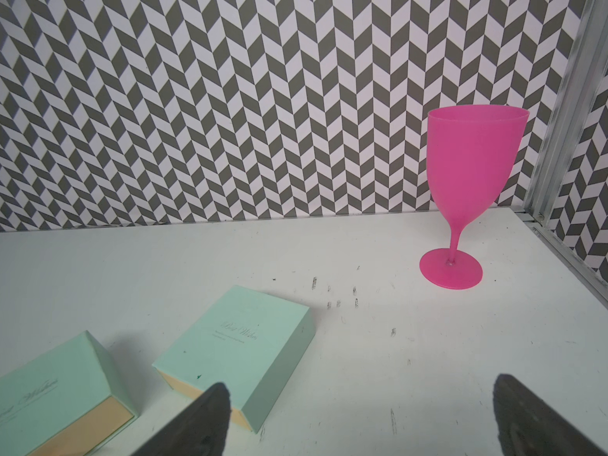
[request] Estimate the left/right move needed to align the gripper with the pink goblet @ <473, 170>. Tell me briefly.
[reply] It's 0.120m to the right.
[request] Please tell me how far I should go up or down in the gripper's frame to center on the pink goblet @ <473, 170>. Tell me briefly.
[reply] Move 0.034m up.
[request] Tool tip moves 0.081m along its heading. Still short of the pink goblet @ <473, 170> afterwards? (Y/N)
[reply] Y
